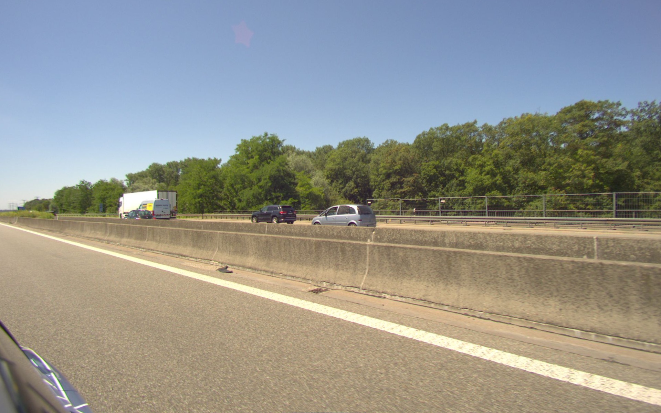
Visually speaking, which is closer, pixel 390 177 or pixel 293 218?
pixel 293 218

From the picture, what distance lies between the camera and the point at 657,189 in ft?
206

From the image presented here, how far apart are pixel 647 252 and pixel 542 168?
57.5 metres

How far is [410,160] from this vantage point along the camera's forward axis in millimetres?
70999

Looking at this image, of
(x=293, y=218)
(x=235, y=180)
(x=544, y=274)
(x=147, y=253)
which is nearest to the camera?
(x=544, y=274)

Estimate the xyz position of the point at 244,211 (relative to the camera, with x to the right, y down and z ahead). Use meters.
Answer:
(-13.63, 1.04, 57.94)

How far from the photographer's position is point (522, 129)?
59.3 meters

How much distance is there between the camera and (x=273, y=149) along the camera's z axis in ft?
189

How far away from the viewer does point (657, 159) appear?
63.4m

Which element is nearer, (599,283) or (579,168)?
(599,283)

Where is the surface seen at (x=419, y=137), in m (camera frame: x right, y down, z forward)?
(19.87, -13.96, 72.33)

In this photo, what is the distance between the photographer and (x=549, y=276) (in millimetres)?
4183

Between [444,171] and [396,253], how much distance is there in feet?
222

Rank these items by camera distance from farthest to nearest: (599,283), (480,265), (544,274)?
1. (480,265)
2. (544,274)
3. (599,283)

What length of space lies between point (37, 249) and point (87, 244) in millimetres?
1986

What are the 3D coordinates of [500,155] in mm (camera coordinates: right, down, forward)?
(30835, -8574, 60411)

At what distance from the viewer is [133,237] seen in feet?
44.7

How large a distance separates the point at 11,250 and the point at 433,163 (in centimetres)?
6687

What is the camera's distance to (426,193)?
6983 centimetres

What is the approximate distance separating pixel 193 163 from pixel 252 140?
15430 millimetres

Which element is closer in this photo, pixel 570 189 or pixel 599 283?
pixel 599 283

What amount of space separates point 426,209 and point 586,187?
26.1 m

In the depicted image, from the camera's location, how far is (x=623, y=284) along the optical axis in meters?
3.72
